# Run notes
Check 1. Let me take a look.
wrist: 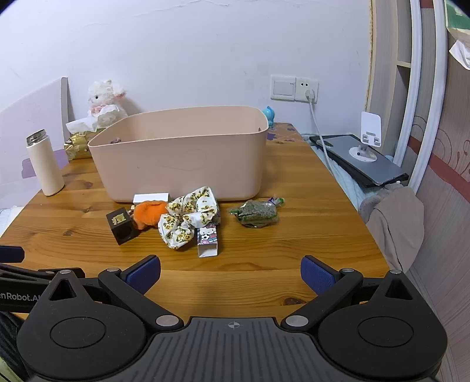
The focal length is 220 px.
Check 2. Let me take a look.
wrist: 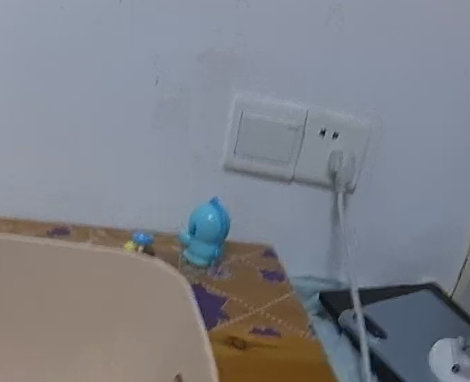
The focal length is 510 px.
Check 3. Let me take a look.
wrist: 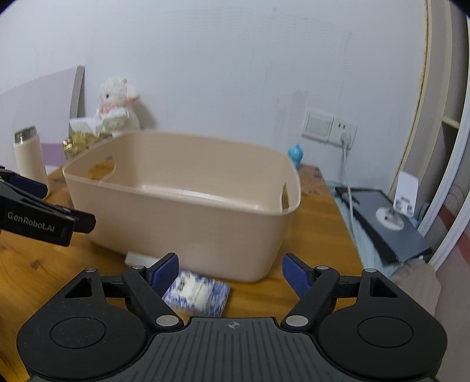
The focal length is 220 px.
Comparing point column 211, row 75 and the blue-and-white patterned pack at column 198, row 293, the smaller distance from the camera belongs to the blue-and-white patterned pack at column 198, row 293.
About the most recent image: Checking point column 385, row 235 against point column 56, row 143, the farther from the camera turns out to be point column 56, row 143.
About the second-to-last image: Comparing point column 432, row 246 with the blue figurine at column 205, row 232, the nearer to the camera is the blue figurine at column 205, row 232.
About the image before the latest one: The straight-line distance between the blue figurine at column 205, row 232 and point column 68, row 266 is 26.4 cm.
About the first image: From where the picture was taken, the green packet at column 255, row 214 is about 28.9 cm away.
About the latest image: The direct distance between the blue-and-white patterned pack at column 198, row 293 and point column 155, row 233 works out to 7.7 cm.
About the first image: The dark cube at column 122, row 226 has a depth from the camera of 26.7 cm.
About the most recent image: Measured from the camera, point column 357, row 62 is 47.0 cm away.
